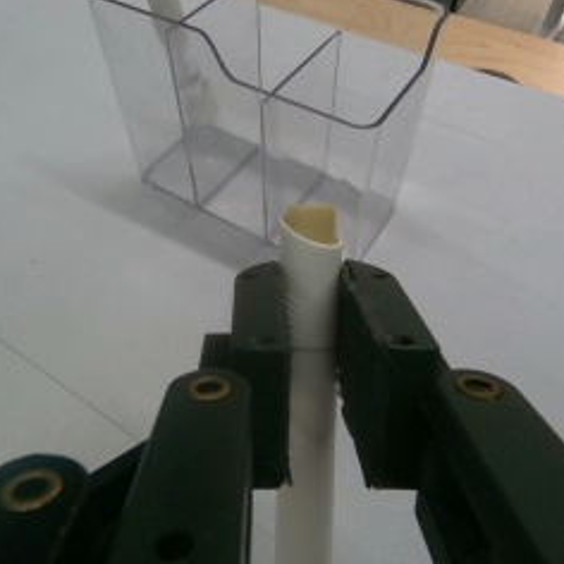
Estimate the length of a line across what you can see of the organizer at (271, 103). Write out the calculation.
Physical size ≈ 13.0 cm
Edges: (121, 105), (413, 135)
Size in the image = √((413 - 121)² + (135 - 105)²) = 294 px
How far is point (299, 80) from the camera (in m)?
0.20
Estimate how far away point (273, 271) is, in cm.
10.6
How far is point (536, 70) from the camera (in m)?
0.36
